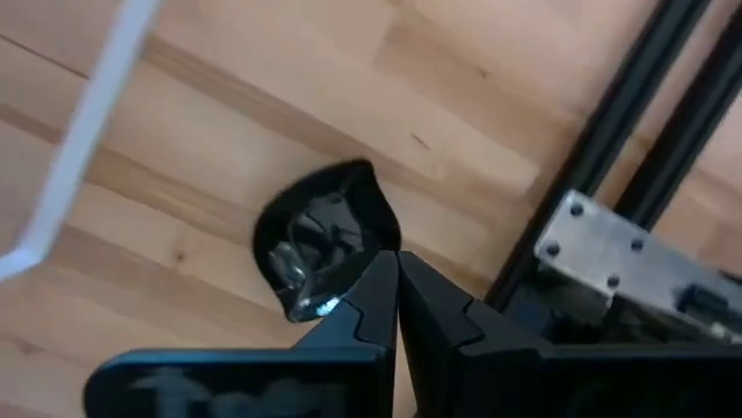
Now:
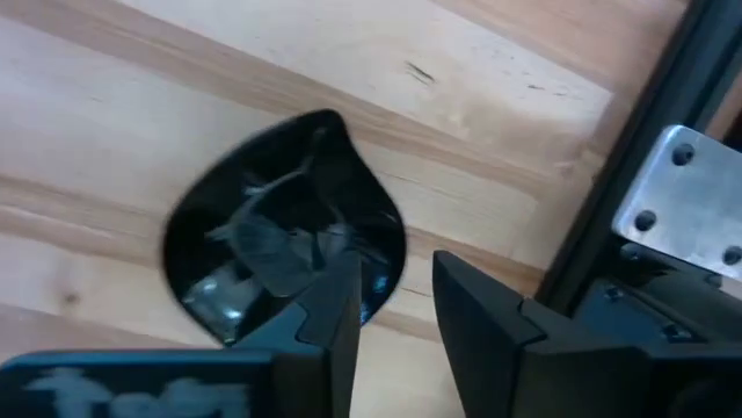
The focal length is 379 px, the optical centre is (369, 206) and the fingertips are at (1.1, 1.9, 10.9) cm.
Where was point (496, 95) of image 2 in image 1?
[468, 162]
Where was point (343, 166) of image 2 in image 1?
[369, 194]
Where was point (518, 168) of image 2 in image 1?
[478, 209]
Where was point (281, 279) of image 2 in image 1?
[322, 259]
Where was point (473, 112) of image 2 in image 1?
[452, 170]
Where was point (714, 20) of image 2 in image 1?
[601, 131]
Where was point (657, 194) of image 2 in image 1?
[561, 233]
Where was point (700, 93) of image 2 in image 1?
[589, 174]
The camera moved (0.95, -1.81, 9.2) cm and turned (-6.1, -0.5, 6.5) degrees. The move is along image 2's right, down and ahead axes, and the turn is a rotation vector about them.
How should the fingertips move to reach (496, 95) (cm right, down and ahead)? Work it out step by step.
Same point in image 1: (468, 162)
Lens distortion: small
With the camera's turn undone = (468, 162) rotated by (6.1, 0.5, -6.5) degrees = (465, 109)
Disparity in x = 465 - 496 = -31 px
Pixels from centre = 465 - 369 = 96 px
Depth = (focal length · move right - pixels from centre · move ahead) / disparity = (379 · 0.95 - 96 · 9.2) / (-31) = (360.05 - 883.2) / (-31) = -523.15 / (-31) = 16.9 cm
Right of the camera = (x - centre x) · depth / focal length = (496 - 369) · 16.9 / 379 = 5.7 cm
Down from the camera = (y - centre y) · depth / focal length = (95 - 206) · 16.9 / 379 = -4.9 cm
From the fingertips = (right, down, depth) - fingertips = (5.7, -4.9, 16.9) - (1.1, 1.9, 10.9) = (4.6, -6.8, 6.0) cm
Between the fingers? no
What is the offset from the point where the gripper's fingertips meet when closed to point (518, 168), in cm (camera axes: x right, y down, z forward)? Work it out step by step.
Same point in image 1: (478, 209)
Lens distortion: small
With the camera's turn undone = (478, 209) rotated by (6.1, 0.5, -6.5) degrees = (480, 156)
Disparity in x = 480 - 518 = -38 px
Pixels from centre = 480 - 369 = 111 px
Depth = (focal length · move right - pixels from centre · move ahead) / disparity = (379 · 0.95 - 111 · 9.2) / (-38) = (360.05 - 1021.2) / (-38) = -661.15 / (-38) = 17.4 cm
Right of the camera = (x - centre x) · depth / focal length = (518 - 369) · 17.4 / 379 = 6.8 cm
Down from the camera = (y - centre y) · depth / focal length = (168 - 206) · 17.4 / 379 = -1.7 cm
From the fingertips = (right, down, depth) - fingertips = (6.8, -1.7, 17.4) - (1.1, 1.9, 10.9) = (5.7, -3.6, 6.5) cm
Between the fingers? no
